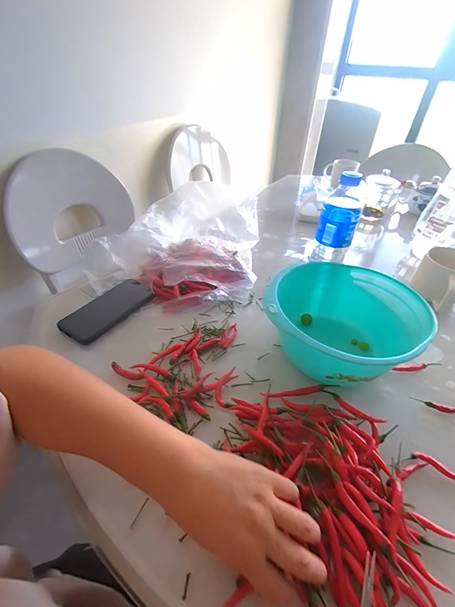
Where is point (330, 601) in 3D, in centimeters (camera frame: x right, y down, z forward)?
(8.8, 25.4, 24.5)

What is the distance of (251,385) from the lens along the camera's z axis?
0.410 m

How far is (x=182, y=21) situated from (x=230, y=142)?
73.7 centimetres

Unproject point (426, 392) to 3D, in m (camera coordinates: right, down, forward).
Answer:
(0.288, 0.128, 0.415)

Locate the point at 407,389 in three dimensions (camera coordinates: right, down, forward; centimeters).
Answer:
(26.2, 12.5, 41.8)

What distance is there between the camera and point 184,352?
0.444 metres

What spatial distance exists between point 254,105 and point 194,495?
1758 mm

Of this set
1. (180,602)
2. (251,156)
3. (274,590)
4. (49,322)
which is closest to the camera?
(274,590)

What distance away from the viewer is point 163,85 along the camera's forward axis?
0.932 meters

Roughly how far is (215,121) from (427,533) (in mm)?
1546

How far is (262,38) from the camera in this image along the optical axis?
1.296m

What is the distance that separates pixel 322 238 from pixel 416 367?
0.248m

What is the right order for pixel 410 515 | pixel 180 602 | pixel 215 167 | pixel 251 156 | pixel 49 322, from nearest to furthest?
pixel 180 602 → pixel 410 515 → pixel 49 322 → pixel 215 167 → pixel 251 156

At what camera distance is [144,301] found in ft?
1.728

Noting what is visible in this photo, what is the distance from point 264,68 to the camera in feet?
4.625

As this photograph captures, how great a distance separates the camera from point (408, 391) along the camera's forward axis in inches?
16.37

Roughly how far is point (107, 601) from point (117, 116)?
1.070 m

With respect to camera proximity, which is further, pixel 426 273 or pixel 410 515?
pixel 426 273

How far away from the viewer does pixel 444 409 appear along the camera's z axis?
38.4 cm

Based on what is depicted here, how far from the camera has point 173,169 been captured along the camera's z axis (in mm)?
1204

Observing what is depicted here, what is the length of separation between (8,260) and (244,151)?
1.405 metres

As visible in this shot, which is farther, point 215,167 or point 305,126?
point 305,126

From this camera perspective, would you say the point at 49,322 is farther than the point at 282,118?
No
